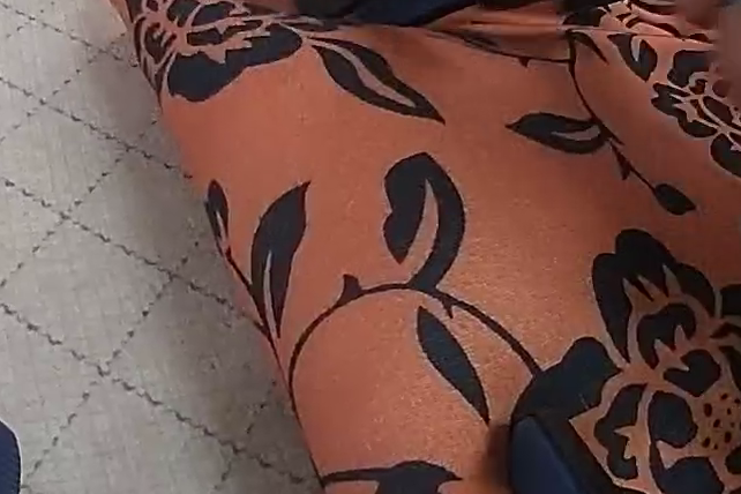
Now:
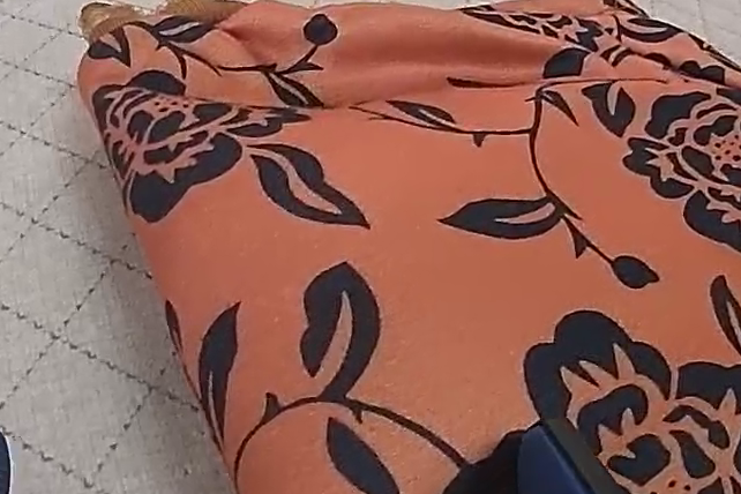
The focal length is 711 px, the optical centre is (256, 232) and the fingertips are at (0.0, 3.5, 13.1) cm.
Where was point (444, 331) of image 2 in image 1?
[519, 232]
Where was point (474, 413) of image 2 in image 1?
[548, 318]
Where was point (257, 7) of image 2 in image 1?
out of view
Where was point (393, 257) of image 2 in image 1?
[469, 154]
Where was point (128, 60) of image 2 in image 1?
out of view
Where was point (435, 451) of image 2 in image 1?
[512, 353]
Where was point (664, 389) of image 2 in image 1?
[709, 309]
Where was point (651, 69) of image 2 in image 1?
[663, 33]
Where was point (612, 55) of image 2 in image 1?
[625, 19]
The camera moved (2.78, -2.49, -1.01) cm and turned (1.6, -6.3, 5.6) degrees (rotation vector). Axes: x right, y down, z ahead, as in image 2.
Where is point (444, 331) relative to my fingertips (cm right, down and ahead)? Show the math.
In image 1: (519, 232)
Lens distortion: small
With the camera's turn undone = (519, 232) rotated by (-1.6, 6.3, -5.6) degrees = (612, 221)
Shift in x = 612 - 444 = 168 px
Pixels from centre = 612 - 256 = 356 px
Depth = (focal length * move right - pixels from centre * move ahead) / shift = (711 * 2.78 - 356 * (-1.01)) / 168 = (1976.58 - (-359.56)) / 168 = 2336.14 / 168 = 13.9 cm
Right of the camera = (x - centre x) * depth / focal length = (444 - 256) * 13.9 / 711 = 3.7 cm
Down from the camera = (y - centre y) * depth / focal length = (331 - 232) * 13.9 / 711 = 1.9 cm
Offset = (right, down, depth) - fingertips = (3.7, 1.9, 13.9) - (0.0, 3.5, 13.1) = (3.7, -1.6, 0.8) cm
Between the fingers? maybe
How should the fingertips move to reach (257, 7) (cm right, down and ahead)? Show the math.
In image 1: out of view, so can't triangulate
Depth by eye ≈ 23.6 cm
Right of the camera ≈ 0.0 cm
Down from the camera ≈ -7.7 cm
Offset = (right, down, depth) - fingertips = (0.0, -7.7, 23.6) - (0.0, 3.5, 13.1) = (0.0, -11.2, 10.5) cm
Between the fingers? no
